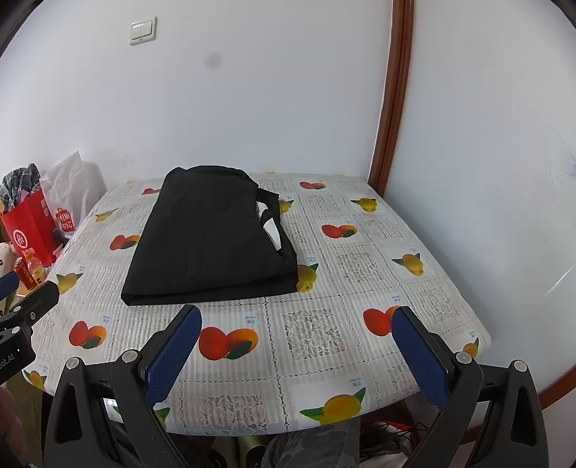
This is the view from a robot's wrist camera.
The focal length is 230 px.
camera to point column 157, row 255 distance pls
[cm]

Depth: 35.8 cm.

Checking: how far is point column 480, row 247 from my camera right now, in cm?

Estimated at 41.3 cm.

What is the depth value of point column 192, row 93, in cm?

Depth: 58.4 cm.

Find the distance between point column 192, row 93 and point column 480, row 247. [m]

Looks like 0.889 m.

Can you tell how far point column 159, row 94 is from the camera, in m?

Looks like 0.554 m.

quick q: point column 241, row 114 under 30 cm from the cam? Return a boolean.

false

